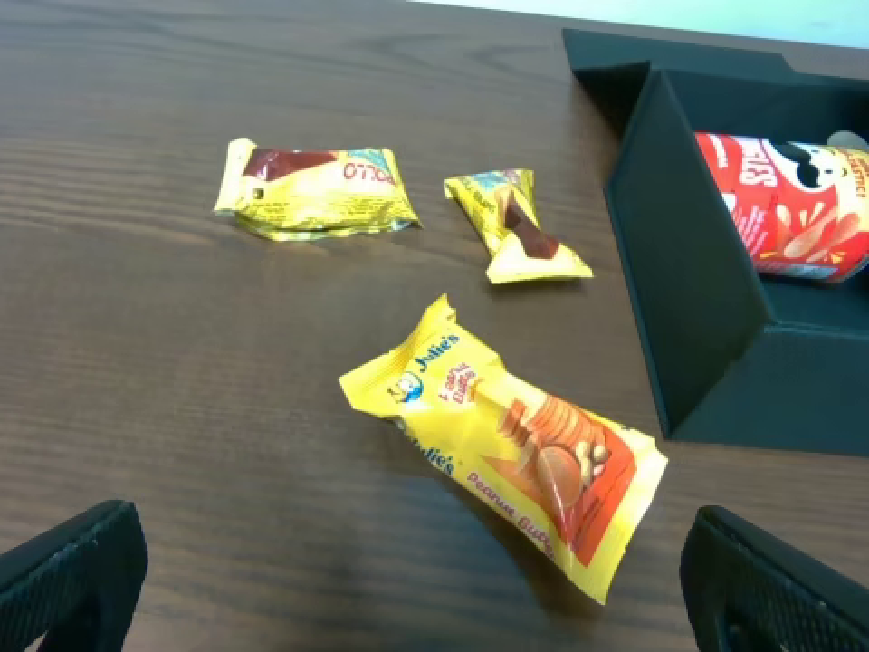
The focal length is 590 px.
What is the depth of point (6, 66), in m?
0.412
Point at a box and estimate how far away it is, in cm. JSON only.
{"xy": [797, 364], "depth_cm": 20.6}
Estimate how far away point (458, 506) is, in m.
0.227
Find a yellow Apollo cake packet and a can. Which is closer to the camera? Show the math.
Yellow Apollo cake packet: at (299, 192), depth ~ 29.9 cm
Can: at (810, 192), depth ~ 27.1 cm
Compare the depths: 27.1 < 29.9
Closer: can
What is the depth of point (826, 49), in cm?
54.6
